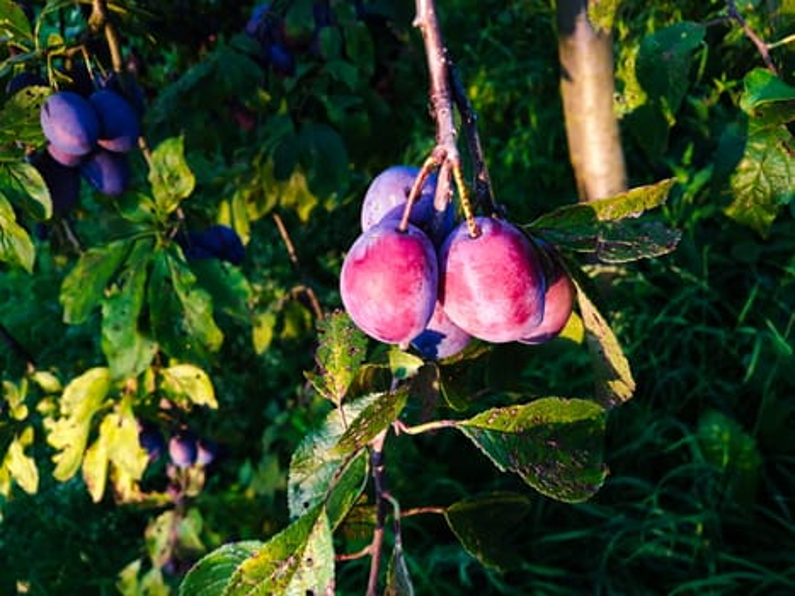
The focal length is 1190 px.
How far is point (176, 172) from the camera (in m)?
0.716
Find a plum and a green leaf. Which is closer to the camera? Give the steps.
Plum: at (492, 281), depth: about 42.4 cm
Green leaf: at (545, 445), depth: about 46.7 cm
Compare the depths: 42.4 < 46.7
Closer to the camera: plum
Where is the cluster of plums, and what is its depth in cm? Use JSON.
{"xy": [448, 275], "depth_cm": 43.8}
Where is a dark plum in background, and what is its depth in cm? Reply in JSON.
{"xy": [70, 123], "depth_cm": 66.3}
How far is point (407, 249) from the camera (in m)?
0.428
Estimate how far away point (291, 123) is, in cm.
88.7
